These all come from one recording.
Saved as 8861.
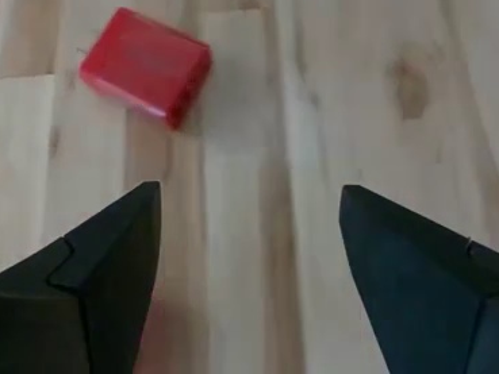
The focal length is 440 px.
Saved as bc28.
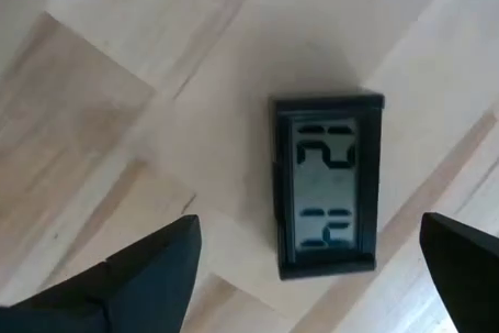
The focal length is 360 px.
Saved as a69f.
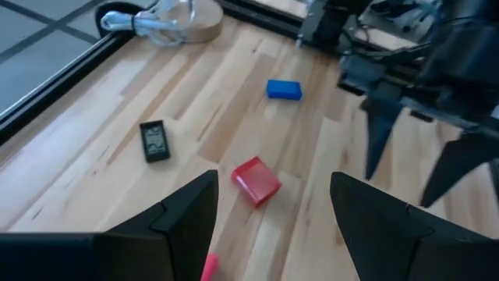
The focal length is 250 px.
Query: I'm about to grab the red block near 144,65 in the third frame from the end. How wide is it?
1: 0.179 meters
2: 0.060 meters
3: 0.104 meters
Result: 2
